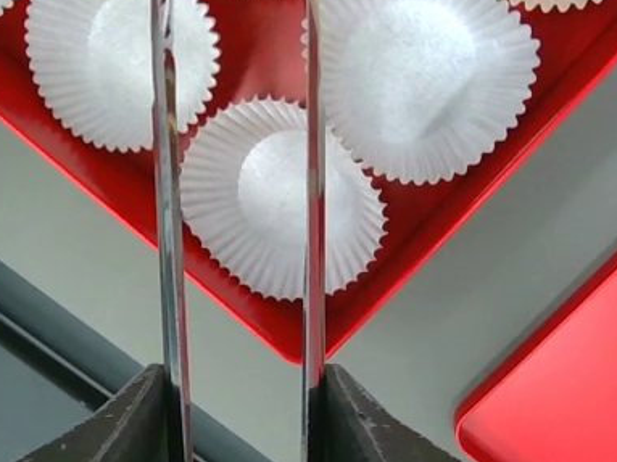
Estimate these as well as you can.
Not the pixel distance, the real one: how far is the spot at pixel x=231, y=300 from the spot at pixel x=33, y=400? 0.145 meters.
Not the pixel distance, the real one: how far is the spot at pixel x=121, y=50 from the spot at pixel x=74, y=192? 0.071 meters.
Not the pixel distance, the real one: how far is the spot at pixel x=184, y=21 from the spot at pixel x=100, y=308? 0.133 meters.
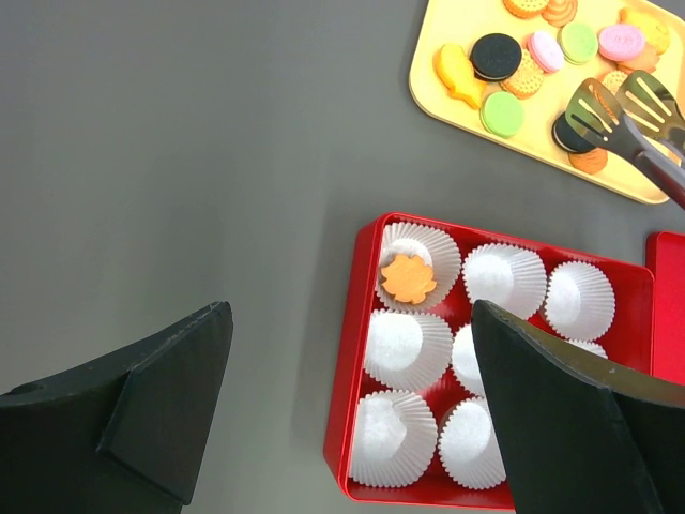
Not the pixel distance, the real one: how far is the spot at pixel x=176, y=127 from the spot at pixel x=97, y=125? 0.056 meters.
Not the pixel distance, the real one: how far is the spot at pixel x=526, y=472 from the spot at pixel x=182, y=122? 0.325 meters.
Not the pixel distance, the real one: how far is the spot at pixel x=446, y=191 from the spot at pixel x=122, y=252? 0.270 meters.
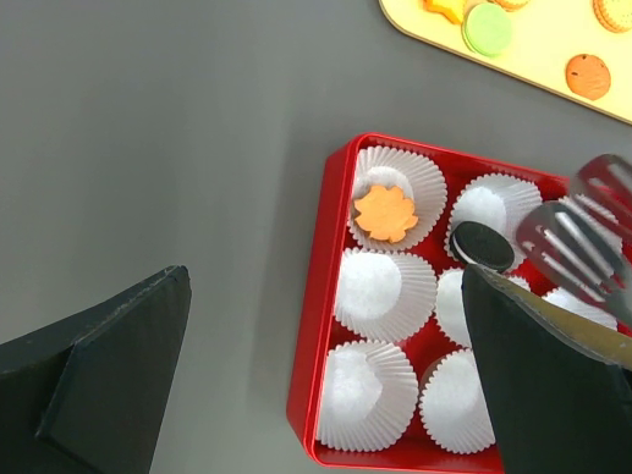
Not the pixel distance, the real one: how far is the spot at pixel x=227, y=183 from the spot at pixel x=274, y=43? 0.107 meters.
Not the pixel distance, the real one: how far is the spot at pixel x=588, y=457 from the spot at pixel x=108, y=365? 0.089 meters.
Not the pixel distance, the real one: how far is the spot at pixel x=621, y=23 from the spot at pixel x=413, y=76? 0.208 meters.
